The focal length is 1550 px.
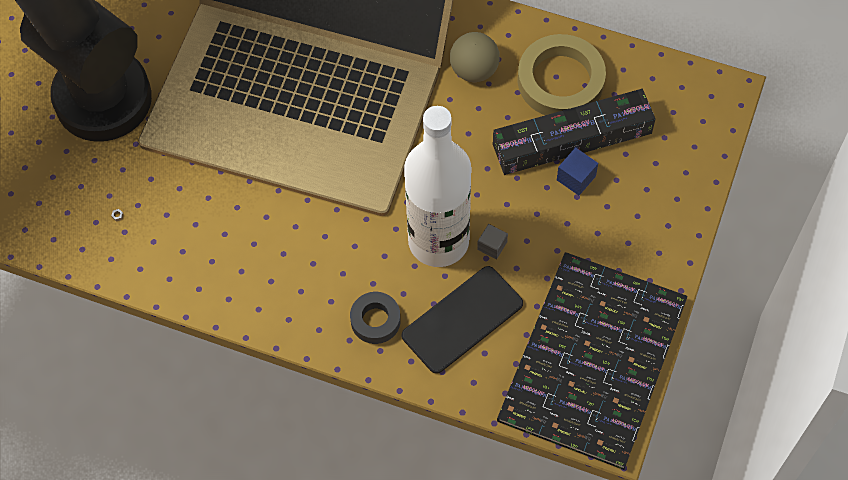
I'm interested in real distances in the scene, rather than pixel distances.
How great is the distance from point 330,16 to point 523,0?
987 mm

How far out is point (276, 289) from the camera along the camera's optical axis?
1893 millimetres

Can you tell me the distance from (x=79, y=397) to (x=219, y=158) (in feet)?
2.670

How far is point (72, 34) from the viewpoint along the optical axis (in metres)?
1.798

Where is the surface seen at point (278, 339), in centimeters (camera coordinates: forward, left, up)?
(186.5, 17.6, -12.0)

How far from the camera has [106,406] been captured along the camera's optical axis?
8.534 feet

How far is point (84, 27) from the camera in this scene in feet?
5.919

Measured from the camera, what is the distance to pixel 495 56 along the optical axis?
1.976 m

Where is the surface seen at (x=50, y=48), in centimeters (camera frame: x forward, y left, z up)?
(184.1, 44.5, 22.8)

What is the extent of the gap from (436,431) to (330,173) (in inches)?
29.83

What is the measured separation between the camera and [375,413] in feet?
8.494

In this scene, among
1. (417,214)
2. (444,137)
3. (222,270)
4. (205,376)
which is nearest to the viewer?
(444,137)

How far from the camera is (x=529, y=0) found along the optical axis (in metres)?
2.939

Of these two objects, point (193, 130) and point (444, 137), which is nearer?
point (444, 137)

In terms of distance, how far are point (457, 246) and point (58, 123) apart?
553 millimetres

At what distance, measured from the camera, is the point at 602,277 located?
1880 mm

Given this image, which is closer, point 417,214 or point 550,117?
point 417,214
